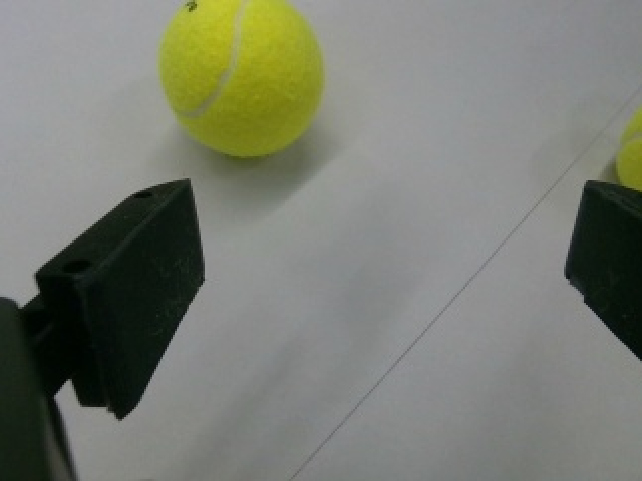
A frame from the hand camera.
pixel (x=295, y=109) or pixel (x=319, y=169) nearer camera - Pixel (x=295, y=109)
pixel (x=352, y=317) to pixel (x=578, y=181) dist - 13.9 cm
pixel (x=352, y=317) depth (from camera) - 17.0 cm
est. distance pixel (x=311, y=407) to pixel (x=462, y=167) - 13.2 cm
